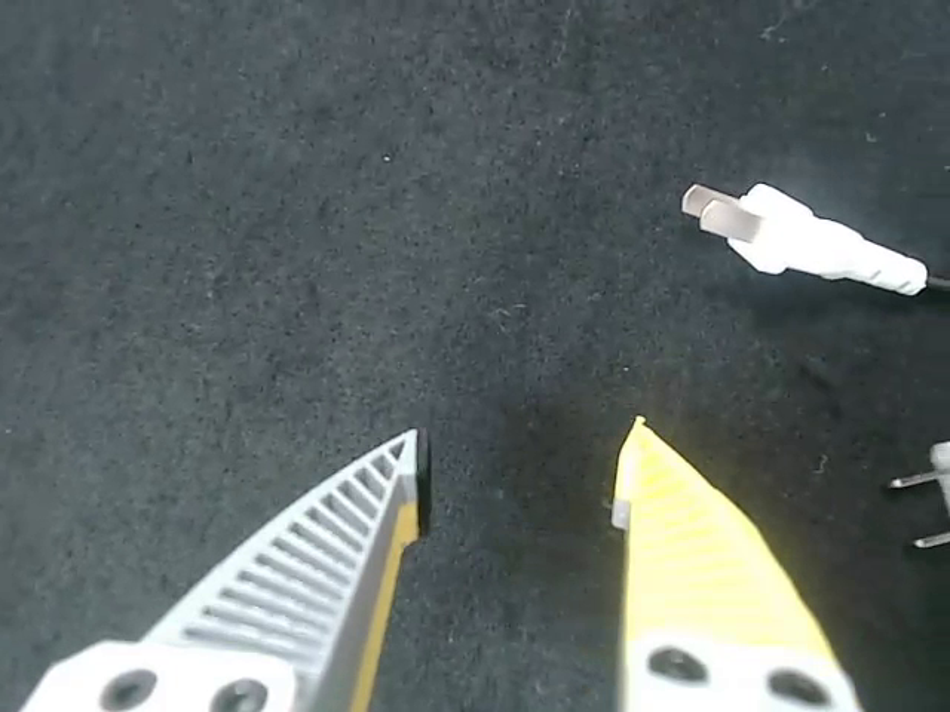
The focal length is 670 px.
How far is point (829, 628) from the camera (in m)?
0.149
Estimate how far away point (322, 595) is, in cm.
8.7
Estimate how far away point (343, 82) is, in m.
0.161
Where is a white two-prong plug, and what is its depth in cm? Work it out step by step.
Position in the image: (802, 239)
Edges: (688, 190), (893, 293)
Apparent span = sqrt((893 - 688)**2 + (293 - 190)**2) = 229 px
Physical span ~ 5.2 cm
Depth = focal length * physical span / apparent span = 670 * 5.2 / 229 = 15.2 cm
